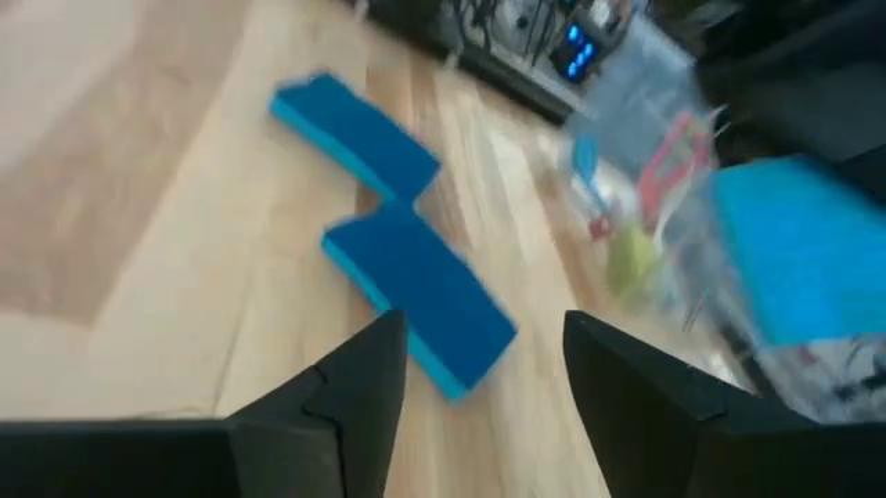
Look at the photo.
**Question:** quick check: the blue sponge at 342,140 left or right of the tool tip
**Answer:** left

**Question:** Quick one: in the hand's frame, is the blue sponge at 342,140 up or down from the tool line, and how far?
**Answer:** 2.6 cm up

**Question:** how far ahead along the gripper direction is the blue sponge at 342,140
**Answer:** 16.0 cm

